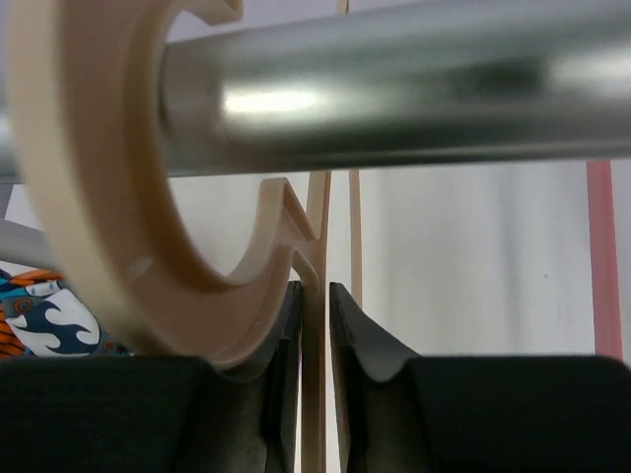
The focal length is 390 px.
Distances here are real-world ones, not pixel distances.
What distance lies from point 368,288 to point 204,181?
32.9cm

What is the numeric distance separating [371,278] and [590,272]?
10.56 inches

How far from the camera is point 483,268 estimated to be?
500mm

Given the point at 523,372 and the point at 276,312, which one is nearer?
the point at 523,372

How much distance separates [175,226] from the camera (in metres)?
0.067

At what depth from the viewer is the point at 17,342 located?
0.465m

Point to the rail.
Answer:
[414, 89]

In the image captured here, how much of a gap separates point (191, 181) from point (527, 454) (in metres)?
0.679

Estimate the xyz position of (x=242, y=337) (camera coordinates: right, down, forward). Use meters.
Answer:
(-0.017, 0.021, 0.084)

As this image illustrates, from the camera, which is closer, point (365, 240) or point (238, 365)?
point (238, 365)

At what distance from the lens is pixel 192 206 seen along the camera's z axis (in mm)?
641

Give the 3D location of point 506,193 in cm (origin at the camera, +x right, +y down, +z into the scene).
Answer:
(25.2, -6.3, 51.7)

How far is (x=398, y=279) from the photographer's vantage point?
524mm

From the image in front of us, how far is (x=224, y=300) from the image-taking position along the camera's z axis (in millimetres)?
80

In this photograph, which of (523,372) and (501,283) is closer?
(523,372)

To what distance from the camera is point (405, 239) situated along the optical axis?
535mm

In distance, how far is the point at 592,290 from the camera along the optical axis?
18.16 inches
